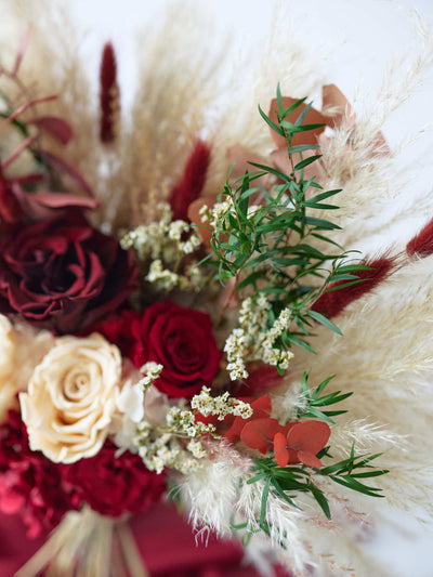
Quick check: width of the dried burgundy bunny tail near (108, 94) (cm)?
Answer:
1.1 centimeters
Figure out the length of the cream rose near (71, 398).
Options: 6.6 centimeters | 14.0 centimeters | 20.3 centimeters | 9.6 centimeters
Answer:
6.6 centimeters
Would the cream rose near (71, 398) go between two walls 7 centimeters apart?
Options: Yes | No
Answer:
Yes
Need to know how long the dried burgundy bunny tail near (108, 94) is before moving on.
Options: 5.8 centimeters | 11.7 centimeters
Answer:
5.8 centimeters
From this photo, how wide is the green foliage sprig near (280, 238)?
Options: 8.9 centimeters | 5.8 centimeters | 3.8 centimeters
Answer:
5.8 centimeters
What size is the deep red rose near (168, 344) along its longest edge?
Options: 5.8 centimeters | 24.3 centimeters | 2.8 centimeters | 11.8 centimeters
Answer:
5.8 centimeters
